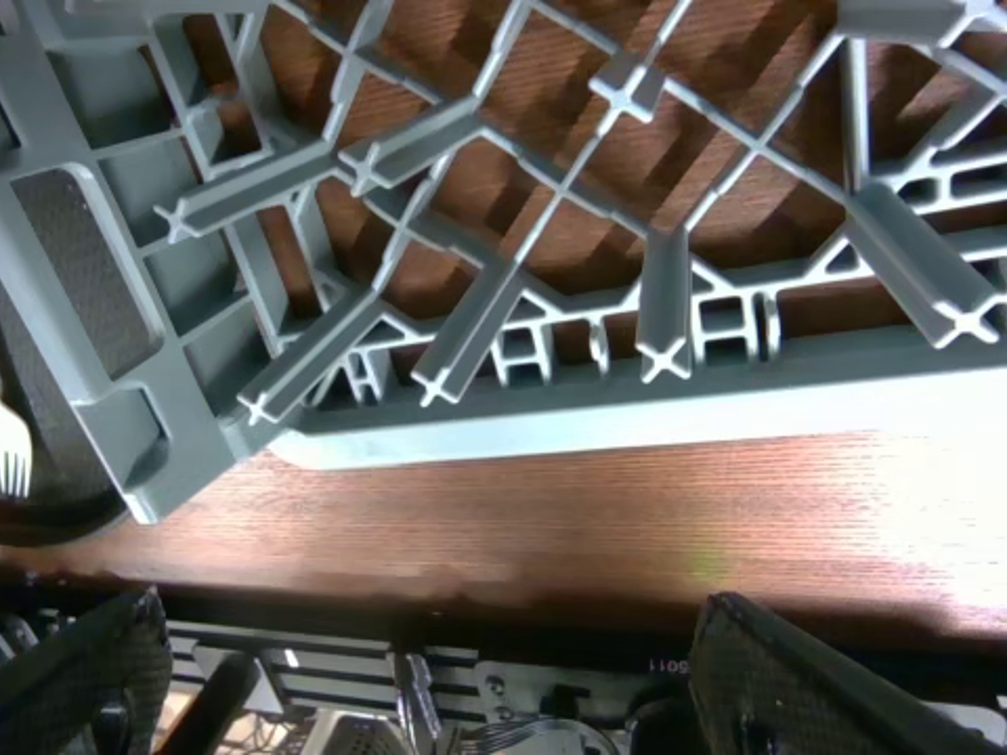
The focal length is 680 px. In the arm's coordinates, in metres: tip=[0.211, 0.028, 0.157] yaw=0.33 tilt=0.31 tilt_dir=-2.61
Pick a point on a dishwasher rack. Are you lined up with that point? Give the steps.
Dishwasher rack: pixel (460, 315)
Going straight down, the gripper lands at: (579, 263)
Gap right in the image ≈ -0.026 m
Gap up in the image ≈ 0.001 m
Image right, in the arm's axes = (cos(yaw), sin(yaw)) = (cos(0.33), sin(0.33)) = (0.946, 0.324)
Image up, in the arm's axes = (-sin(yaw), cos(yaw)) = (-0.324, 0.946)
Move = gap right × image right + gap up × image up = -0.026 × (0.946, 0.324) + 0.001 × (-0.324, 0.946) = (-0.025, -0.007) m
Goal = tip + move = (0.211, 0.028) + (-0.025, -0.007) = (0.186, 0.021) m
Distance to move = √((-0.025)² + (-0.007)²) = 0.026 m
Lined up (within 0.02 m)? 0.026 ≥ 0.02, so no
